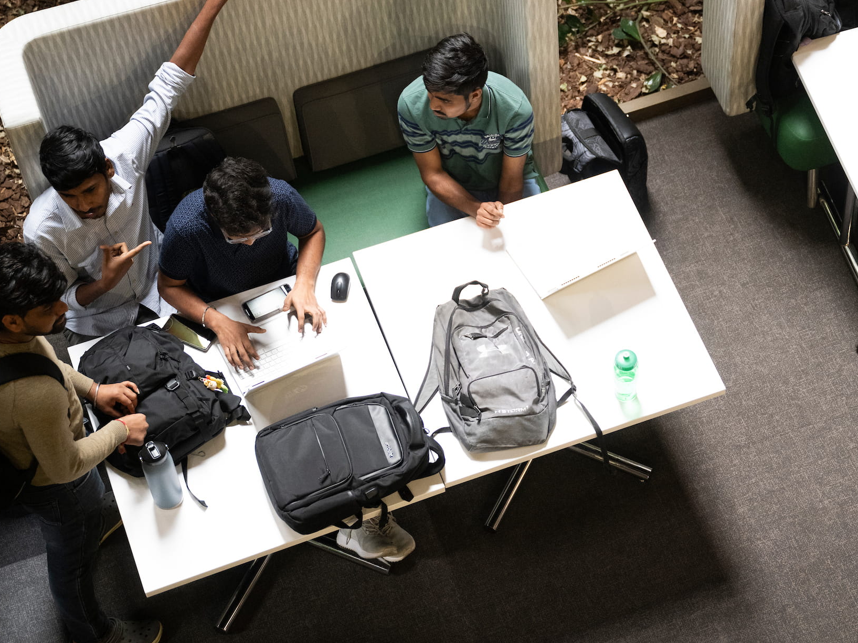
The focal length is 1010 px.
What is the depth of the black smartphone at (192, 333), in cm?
303.9
